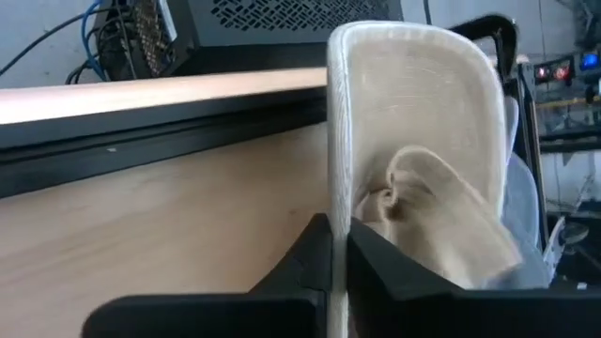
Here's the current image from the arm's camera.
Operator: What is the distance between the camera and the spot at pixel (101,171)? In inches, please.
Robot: 4.1 inches
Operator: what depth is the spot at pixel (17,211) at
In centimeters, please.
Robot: 9.7 centimeters
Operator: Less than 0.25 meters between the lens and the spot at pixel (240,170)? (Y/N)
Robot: Y
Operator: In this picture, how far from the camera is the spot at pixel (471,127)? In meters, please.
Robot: 0.165 meters
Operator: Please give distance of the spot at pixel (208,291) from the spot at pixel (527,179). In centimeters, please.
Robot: 40.3 centimeters
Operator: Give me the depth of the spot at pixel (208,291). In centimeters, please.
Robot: 13.9 centimeters
